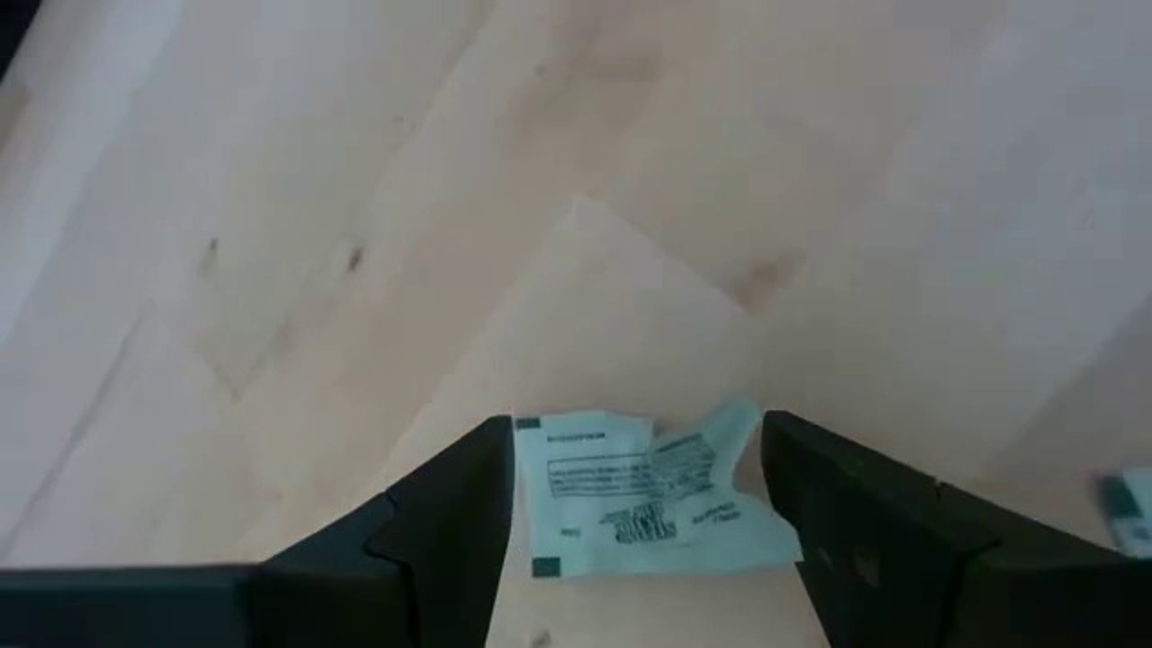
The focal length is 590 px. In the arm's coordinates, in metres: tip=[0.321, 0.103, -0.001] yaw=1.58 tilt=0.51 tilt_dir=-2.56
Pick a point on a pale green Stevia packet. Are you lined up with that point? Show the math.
Pale green Stevia packet: at (638, 510)
Going straight down, the gripper lands at: (648, 425)
Error right in the picture: about -0.002 m
Error up in the picture: about -0.018 m
Picture right, in the arm's axes = (cos(yaw), sin(yaw)) = (cos(1.58), sin(1.58)) = (-0.009, 1.000)
Picture up, in the arm's axes = (-sin(yaw), cos(yaw)) = (-1.000, -0.009)
Move = error right * picture right + error up * picture up = -0.002 * (-0.009, 1.000) + (-0.018) * (-1.000, -0.009) = (0.018, -0.002) m
New position = tip + move = (0.321, 0.103) + (0.018, -0.002) = (0.339, 0.101) m
Distance to move = sqrt(0.018^2 + (-0.002)^2) = 0.018 m
Lined up (within 0.02 m)? 0.018 < 0.02, so yes
